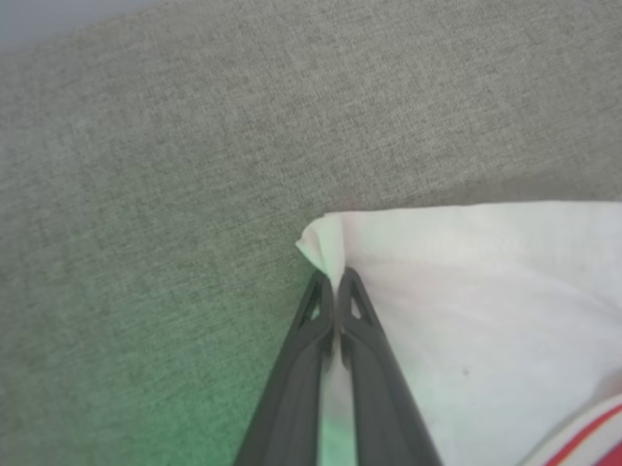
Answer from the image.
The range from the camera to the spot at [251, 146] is 107 mm.
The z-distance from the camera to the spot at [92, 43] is 108 mm.
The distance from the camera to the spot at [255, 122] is 109 mm.
